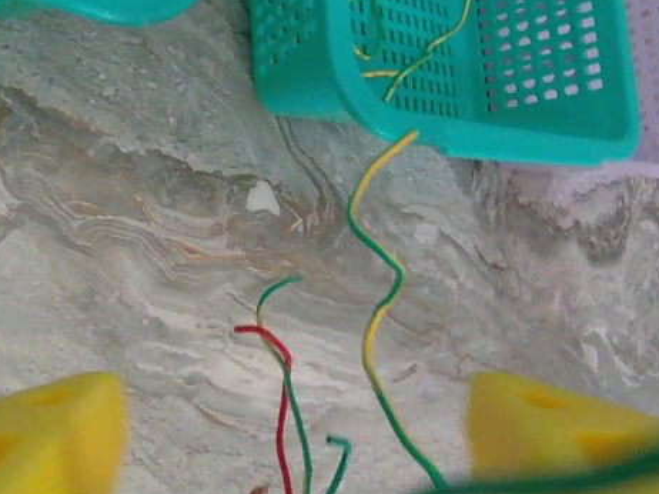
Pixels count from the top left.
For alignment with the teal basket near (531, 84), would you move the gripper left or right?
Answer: right
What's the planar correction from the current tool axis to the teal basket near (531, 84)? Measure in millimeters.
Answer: 166 to the right, 29 down
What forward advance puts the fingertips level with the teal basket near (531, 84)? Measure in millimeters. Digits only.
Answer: 318
